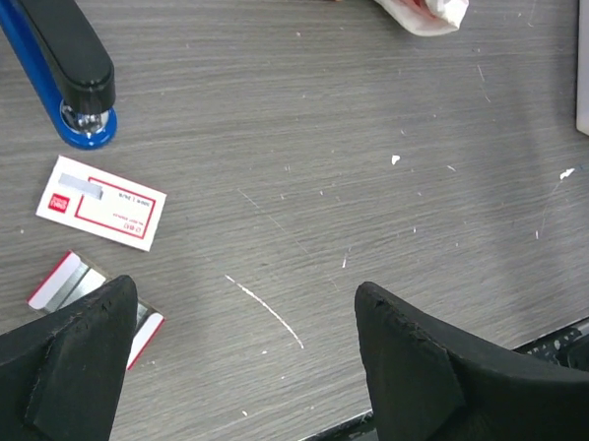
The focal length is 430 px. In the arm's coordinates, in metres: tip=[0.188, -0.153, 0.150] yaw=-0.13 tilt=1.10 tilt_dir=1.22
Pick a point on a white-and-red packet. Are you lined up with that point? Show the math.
White-and-red packet: pixel (95, 202)
Going straight down, the gripper lands at: (162, 301)
Offset right in the picture ≈ -0.046 m
Offset up in the picture ≈ 0.059 m
Picture right, in the arm's axes = (cos(yaw), sin(yaw)) = (cos(-0.13), sin(-0.13)) = (0.992, -0.130)
Picture up, in the arm's axes = (-sin(yaw), cos(yaw)) = (0.130, 0.992)
Move = offset right · picture right + offset up · picture up = -0.046 · (0.992, -0.130) + 0.059 · (0.130, 0.992) = (-0.038, 0.065) m
Target = tip + move = (0.188, -0.153) + (-0.038, 0.065) = (0.150, -0.088) m
Length of the move = √((-0.038)² + 0.065²) = 0.075 m
Lined up (within 0.02 m)? 0.075 ≥ 0.02, so no
